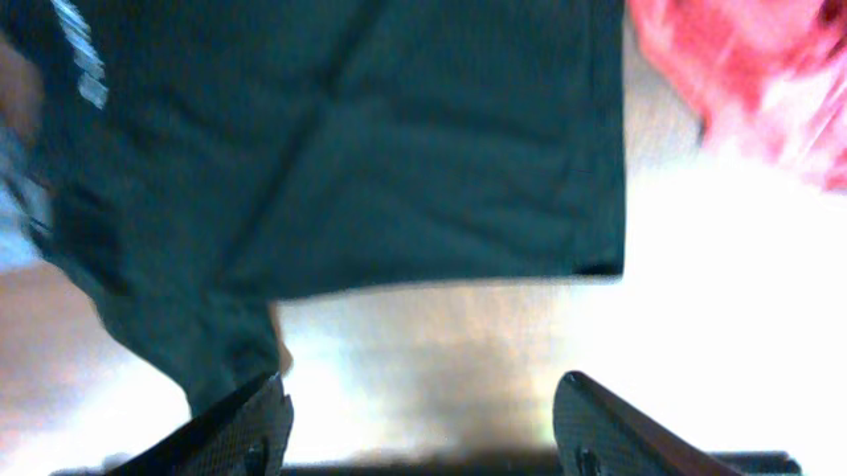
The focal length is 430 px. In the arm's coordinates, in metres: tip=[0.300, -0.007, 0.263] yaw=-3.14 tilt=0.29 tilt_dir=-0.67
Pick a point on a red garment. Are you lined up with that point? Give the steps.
Red garment: pixel (748, 54)
Where the gripper would land: (496, 200)
Gap right in the image ≈ 0.145 m
Gap up in the image ≈ 0.101 m
Image right, in the arm's axes = (cos(yaw), sin(yaw)) = (cos(-3.14), sin(-3.14)) = (-1.000, -0.002)
Image up, in the arm's axes = (-sin(yaw), cos(yaw)) = (0.002, -1.000)
Move = gap right * image right + gap up * image up = 0.145 * (-1.000, -0.002) + 0.101 * (0.002, -1.000) = (-0.145, -0.101) m
New position = tip + move = (0.300, -0.007) + (-0.145, -0.101) = (0.155, -0.108) m
Distance to move = sqrt((-0.145)^2 + (-0.101)^2) = 0.177 m
Lined up (within 0.02 m)? 0.177 >= 0.02, so no
